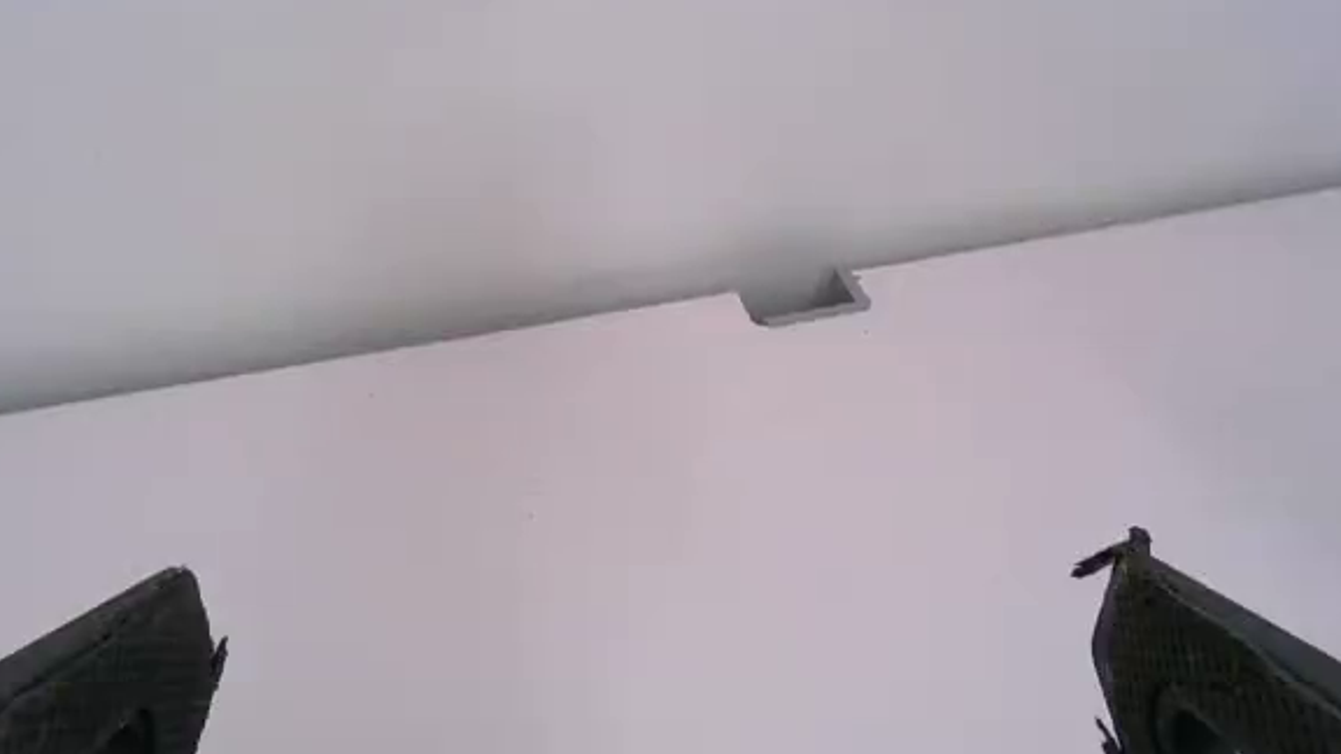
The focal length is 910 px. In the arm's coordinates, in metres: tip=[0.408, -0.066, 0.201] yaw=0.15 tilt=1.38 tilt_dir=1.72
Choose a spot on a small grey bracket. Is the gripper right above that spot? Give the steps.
Small grey bracket: at (816, 308)
Spot straight below the gripper: below the image
Gap right in the image ≈ 0.098 m
Gap up in the image ≈ 0.355 m
Image right, in the arm's axes = (cos(yaw), sin(yaw)) = (cos(0.15), sin(0.15)) = (0.989, 0.149)
Image up, in the arm's axes = (-sin(yaw), cos(yaw)) = (-0.149, 0.989)
Move = gap right * image right + gap up * image up = 0.098 * (0.989, 0.149) + 0.355 * (-0.149, 0.989) = (0.044, 0.366) m
Target = tip + move = (0.408, -0.066) + (0.044, 0.366) = (0.452, 0.300) m
Length of the move = sqrt(0.044^2 + 0.366^2) = 0.369 m
Lined up (within 0.02 m)? 0.369 >= 0.02, so no
